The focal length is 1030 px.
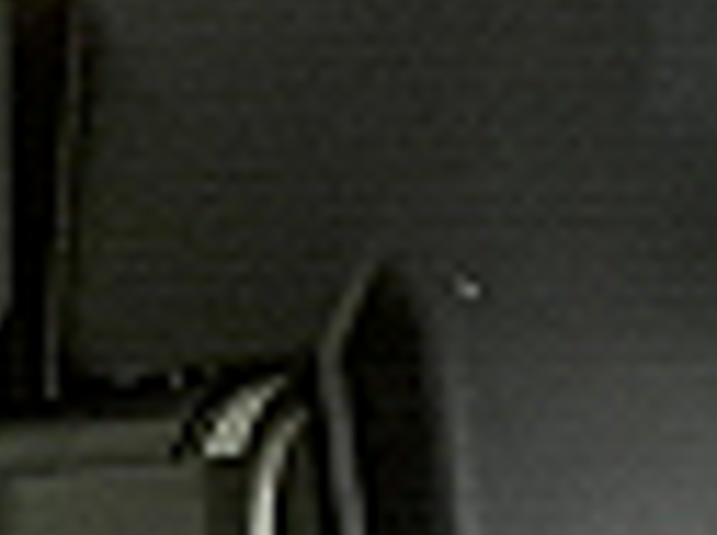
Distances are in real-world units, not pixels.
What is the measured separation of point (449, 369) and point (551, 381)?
0.143 feet

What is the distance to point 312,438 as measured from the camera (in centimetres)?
39.7

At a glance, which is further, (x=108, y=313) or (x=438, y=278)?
(x=108, y=313)

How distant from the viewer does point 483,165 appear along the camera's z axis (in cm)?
43.5

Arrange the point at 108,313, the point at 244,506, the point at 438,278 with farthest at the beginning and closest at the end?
1. the point at 108,313
2. the point at 438,278
3. the point at 244,506

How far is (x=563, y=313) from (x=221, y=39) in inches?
9.88

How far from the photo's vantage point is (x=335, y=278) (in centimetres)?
48.5

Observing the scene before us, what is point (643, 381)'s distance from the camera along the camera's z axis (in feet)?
1.303

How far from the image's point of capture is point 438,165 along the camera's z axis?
1.452 feet

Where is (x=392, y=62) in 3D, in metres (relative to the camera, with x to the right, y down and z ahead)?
(0.016, -0.091, 0.459)

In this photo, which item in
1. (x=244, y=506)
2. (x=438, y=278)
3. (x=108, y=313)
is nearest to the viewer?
(x=244, y=506)

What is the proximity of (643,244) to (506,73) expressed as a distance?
0.312 feet

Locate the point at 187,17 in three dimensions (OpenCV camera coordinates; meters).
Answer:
(-0.088, -0.134, 0.572)

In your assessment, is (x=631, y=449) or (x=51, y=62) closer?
(x=631, y=449)

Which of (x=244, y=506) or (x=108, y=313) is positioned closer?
(x=244, y=506)

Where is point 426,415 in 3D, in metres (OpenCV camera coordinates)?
(0.029, 0.061, 0.428)

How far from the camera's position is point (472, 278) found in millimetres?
429

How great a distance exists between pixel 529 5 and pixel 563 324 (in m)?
0.138

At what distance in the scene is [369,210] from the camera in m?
0.452

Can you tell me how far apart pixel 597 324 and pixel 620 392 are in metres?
0.029

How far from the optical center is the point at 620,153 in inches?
16.25

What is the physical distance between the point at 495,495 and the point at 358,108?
179 millimetres

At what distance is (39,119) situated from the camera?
575 mm
